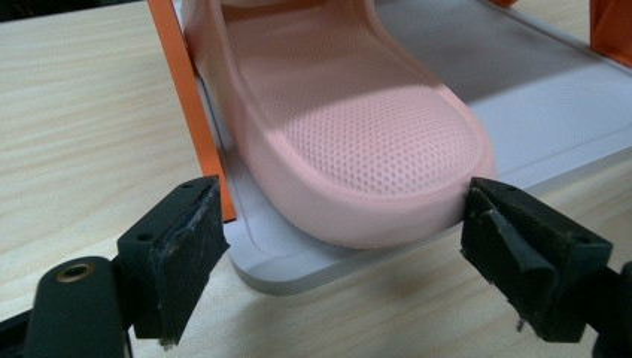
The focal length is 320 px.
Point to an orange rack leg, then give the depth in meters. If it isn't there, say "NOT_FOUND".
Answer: (x=182, y=96), 0.11 metres
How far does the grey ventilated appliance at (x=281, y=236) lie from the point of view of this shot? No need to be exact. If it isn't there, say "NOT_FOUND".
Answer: NOT_FOUND
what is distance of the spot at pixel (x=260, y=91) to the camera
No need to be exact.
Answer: 0.13 metres.
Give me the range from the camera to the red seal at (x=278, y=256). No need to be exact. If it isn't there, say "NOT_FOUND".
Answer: NOT_FOUND
